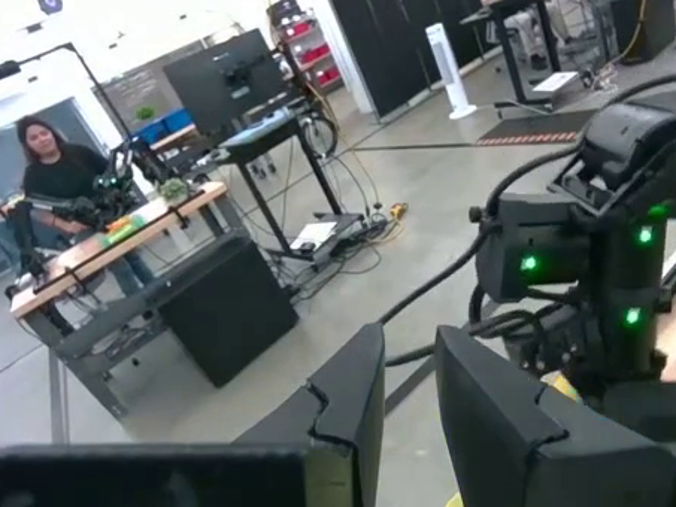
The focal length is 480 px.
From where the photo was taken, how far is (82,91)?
4.22m

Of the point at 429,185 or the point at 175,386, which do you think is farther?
the point at 429,185

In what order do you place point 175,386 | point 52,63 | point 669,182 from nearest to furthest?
1. point 669,182
2. point 175,386
3. point 52,63

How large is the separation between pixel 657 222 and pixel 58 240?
127.36 inches

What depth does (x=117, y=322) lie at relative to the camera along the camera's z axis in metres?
2.70

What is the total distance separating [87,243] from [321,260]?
4.697 ft

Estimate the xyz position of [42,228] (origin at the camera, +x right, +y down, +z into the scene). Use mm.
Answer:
(-1740, -144, 2937)

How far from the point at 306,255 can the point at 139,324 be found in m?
1.13

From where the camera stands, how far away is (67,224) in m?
2.95

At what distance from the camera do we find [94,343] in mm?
2673

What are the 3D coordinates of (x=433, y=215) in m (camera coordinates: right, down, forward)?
(0.666, -0.262, 3.327)

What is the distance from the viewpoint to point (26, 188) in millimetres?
2962

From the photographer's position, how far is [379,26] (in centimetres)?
528.9

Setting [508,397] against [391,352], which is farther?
[391,352]

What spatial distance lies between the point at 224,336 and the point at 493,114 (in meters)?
3.45

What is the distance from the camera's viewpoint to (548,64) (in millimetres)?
4594

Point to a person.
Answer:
[57,158]

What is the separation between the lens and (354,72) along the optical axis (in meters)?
5.46
